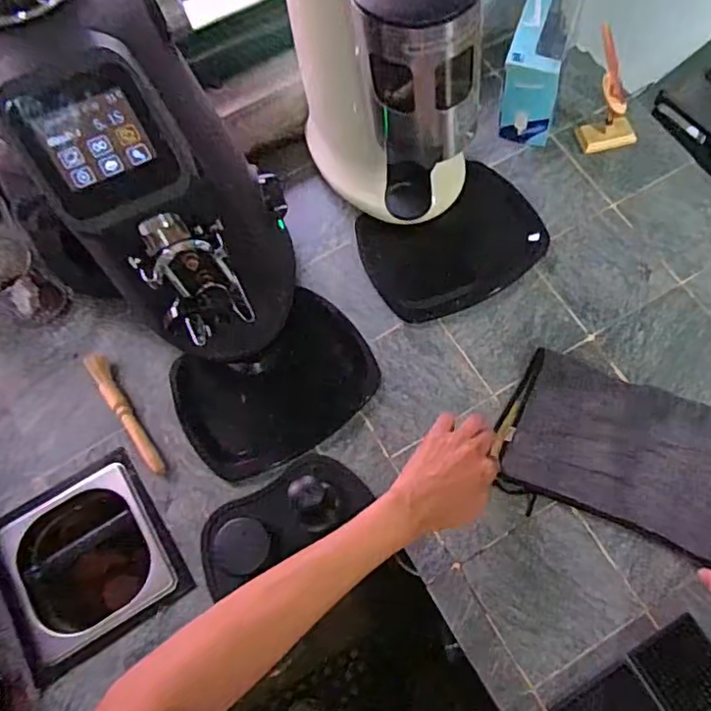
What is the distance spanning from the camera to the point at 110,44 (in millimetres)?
489

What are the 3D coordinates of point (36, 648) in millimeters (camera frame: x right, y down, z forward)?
(-346, 328, 673)

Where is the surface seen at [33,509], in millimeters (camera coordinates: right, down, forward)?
(-379, 191, 750)

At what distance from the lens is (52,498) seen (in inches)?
29.68

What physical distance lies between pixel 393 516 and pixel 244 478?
24.6cm

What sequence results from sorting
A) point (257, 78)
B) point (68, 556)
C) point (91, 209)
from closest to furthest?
point (91, 209) < point (68, 556) < point (257, 78)

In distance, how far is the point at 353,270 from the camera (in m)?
0.83

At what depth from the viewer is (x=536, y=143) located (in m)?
0.88

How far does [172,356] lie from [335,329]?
8.47 inches

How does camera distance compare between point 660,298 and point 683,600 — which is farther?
point 660,298

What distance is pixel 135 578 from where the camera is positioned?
741 mm

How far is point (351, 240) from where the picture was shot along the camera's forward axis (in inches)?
33.39

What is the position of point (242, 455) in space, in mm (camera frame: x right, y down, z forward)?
(-132, 127, 733)

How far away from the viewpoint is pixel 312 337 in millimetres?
781

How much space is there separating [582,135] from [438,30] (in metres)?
0.40

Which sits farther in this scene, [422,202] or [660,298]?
[660,298]

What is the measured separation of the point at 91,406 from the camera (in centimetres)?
81.0

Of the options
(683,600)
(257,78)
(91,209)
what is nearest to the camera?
(91,209)

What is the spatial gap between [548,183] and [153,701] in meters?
0.78

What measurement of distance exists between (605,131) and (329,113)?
1.325 ft

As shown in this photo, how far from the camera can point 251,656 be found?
44.7 centimetres

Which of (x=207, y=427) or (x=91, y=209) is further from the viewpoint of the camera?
(x=207, y=427)

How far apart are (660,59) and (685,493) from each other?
3.853 feet
